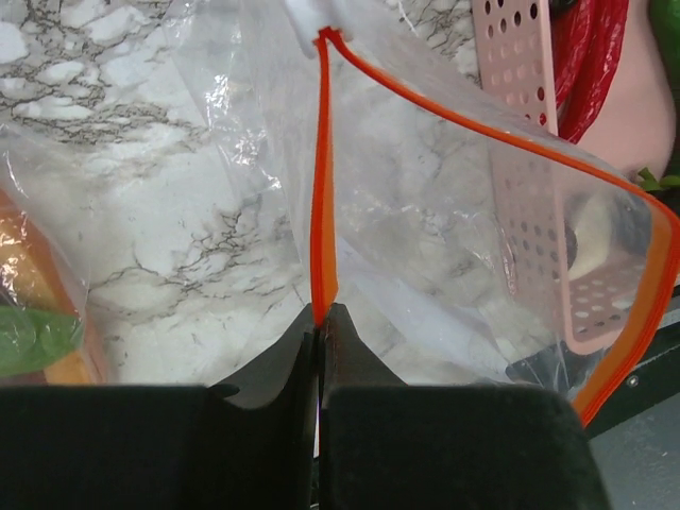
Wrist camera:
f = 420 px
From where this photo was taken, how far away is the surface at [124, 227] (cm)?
27.5 cm
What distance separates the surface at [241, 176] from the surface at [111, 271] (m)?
0.109 m
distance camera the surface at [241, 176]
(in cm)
28.4 cm
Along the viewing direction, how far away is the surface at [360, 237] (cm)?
31.5 cm
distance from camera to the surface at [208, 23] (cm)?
25.6 cm
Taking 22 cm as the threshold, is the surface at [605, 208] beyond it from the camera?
yes
